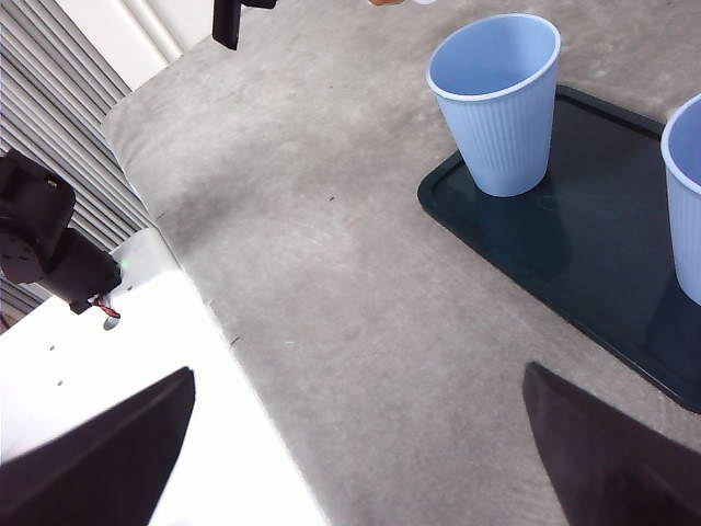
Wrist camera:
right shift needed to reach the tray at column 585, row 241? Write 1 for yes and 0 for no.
1

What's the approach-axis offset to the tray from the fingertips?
21.7 cm

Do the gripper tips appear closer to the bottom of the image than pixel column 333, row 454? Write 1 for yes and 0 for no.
0

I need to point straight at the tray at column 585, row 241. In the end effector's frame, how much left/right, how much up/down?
right 15.4 cm, down 3.8 cm

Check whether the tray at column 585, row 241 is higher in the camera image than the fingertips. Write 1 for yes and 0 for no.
1

